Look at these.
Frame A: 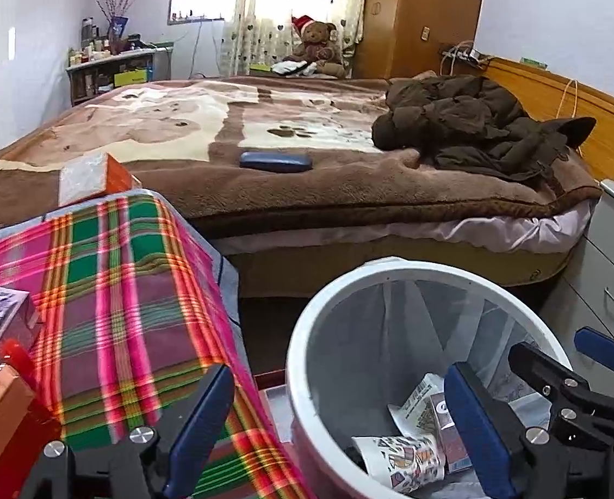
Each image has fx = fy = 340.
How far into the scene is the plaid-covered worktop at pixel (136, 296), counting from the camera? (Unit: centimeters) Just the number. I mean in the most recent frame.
25.0
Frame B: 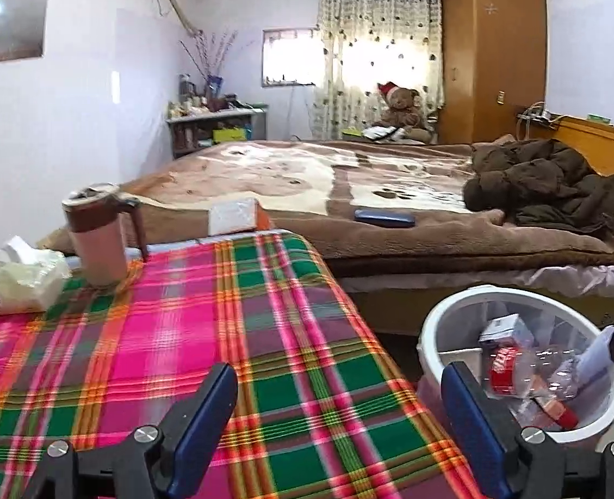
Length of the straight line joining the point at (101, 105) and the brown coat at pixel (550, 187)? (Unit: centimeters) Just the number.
210.0
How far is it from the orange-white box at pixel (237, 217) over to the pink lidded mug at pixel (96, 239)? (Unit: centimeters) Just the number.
24.9
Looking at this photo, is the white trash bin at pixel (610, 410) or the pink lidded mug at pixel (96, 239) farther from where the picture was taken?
pink lidded mug
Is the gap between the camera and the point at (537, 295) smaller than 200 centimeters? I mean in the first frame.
Yes.
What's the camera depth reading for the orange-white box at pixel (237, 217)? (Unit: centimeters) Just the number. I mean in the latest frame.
56.7
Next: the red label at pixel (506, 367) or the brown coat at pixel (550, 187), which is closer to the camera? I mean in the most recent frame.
red label
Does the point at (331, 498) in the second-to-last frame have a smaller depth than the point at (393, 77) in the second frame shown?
Yes.
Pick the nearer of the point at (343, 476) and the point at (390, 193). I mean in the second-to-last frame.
point at (343, 476)
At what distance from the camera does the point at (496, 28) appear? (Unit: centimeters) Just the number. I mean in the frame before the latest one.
136.3
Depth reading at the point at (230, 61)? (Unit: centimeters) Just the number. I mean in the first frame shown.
217.2
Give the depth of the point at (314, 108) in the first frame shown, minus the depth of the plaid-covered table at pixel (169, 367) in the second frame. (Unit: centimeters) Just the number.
85.5
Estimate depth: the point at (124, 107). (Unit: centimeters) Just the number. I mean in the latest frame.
174.6
